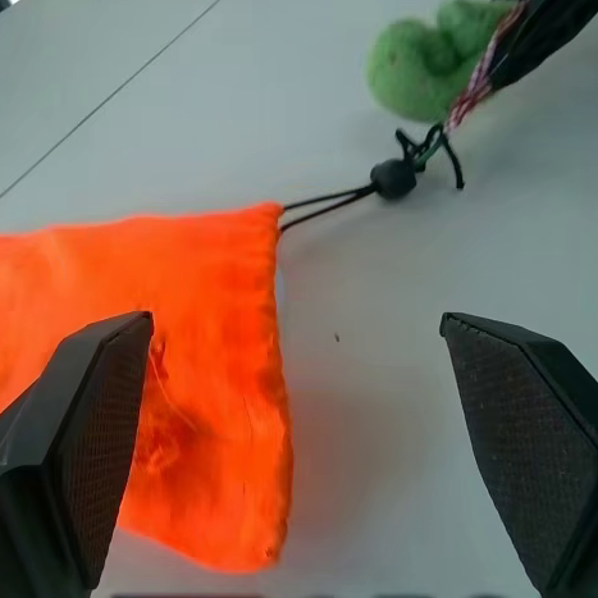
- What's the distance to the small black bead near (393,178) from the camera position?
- 20.5 cm
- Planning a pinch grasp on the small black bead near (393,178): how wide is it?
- 1.7 cm
